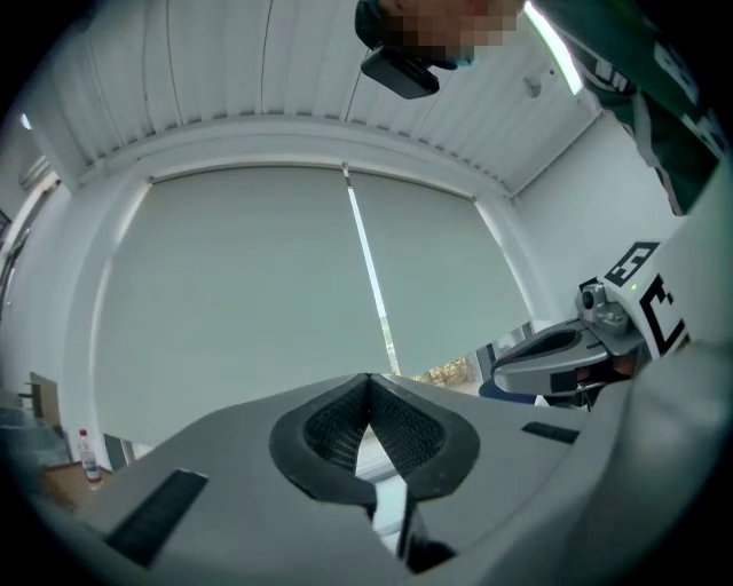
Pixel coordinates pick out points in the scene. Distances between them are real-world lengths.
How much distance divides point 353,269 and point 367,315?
31.4 cm

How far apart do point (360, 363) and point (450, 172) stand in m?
2.50

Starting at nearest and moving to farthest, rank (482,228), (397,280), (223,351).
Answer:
(223,351) < (397,280) < (482,228)

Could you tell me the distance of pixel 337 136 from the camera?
1.35 m

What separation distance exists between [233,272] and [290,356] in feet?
1.93

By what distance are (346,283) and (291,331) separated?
0.43 m

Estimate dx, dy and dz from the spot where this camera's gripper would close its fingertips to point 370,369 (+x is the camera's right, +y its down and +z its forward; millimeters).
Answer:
(7, 381, 750)

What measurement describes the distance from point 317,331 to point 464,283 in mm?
1279

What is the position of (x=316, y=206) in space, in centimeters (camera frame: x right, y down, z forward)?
(-39.6, -62.8, 123.3)

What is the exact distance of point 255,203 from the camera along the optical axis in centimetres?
107.6

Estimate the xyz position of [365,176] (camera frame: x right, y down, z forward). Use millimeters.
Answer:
(-19, -1148, 1602)

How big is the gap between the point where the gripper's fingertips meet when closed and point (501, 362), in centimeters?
12.6

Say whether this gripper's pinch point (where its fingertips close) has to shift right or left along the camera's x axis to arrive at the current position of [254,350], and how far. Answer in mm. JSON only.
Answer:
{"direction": "left", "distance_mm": 563}

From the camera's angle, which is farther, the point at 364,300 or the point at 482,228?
the point at 482,228

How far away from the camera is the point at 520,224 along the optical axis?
2243 millimetres

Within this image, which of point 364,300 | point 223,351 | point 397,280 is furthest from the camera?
point 397,280

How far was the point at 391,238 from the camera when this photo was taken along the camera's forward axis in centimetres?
133.3

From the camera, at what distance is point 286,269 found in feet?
3.17

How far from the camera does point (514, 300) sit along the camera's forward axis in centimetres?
164.9

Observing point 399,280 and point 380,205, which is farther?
point 380,205

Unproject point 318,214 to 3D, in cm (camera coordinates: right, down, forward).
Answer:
(-36.6, -54.8, 120.8)

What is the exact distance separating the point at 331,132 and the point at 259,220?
113.1cm

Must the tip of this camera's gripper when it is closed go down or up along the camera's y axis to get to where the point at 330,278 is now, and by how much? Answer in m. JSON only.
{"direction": "up", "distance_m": 0.107}

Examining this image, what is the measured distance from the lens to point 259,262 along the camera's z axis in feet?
3.04

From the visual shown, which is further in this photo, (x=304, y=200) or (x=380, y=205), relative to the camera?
(x=380, y=205)

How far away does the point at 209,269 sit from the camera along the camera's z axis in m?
0.80

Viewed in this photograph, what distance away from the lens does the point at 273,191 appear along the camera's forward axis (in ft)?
3.83
